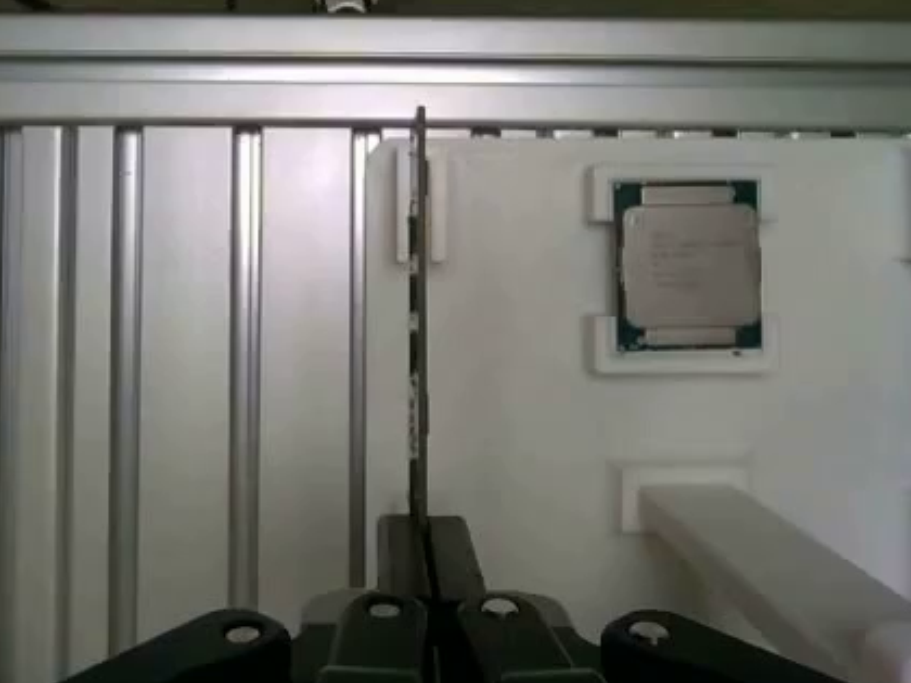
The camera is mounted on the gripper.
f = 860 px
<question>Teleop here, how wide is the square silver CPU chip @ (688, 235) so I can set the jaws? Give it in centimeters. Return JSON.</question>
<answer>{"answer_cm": 4.3}</answer>
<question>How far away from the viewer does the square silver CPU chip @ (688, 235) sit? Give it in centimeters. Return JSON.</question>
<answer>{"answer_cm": 26.2}</answer>
